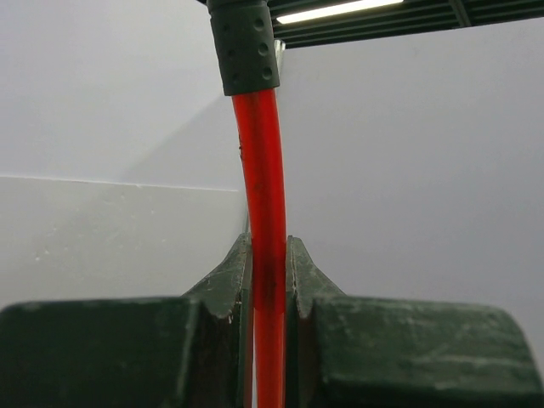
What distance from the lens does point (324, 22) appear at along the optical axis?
2.88m

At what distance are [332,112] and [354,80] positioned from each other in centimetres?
7.7

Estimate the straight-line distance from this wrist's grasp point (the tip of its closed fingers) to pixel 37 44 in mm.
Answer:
507

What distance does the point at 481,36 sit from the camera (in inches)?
21.90

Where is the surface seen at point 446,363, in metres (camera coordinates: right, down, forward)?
(0.017, 0.015, 0.031)

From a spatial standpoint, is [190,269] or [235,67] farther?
[190,269]

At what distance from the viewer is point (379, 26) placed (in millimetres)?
2743

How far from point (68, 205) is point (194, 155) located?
253mm

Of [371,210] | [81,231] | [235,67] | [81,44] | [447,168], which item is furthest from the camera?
[371,210]

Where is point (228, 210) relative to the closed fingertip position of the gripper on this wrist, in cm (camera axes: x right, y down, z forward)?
(-10.1, -0.5, 63.7)

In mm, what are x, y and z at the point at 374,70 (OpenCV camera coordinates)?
(205, -270, 666)

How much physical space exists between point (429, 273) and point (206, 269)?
46.7 centimetres

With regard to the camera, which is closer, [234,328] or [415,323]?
[415,323]

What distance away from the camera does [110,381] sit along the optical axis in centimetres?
3.0

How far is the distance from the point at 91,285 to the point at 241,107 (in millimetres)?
590

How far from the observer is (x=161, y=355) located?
0.03m

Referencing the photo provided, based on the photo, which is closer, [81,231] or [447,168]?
[81,231]

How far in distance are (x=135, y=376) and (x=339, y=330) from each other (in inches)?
0.92

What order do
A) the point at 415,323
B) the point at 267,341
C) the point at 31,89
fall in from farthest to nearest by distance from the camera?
the point at 31,89, the point at 267,341, the point at 415,323

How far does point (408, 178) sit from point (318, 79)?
0.30m

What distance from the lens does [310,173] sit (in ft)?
2.47

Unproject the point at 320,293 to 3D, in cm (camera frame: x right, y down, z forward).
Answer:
(1.3, 2.3, 8.6)

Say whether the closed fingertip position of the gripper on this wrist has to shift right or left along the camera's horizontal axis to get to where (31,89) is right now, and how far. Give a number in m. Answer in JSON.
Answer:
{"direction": "left", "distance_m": 0.334}

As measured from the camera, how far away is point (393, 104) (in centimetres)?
64.2

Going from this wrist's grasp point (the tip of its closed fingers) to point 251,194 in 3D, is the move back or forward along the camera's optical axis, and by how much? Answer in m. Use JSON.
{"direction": "back", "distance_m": 0.042}

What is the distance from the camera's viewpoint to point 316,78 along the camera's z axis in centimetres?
74.6

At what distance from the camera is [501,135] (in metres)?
0.53
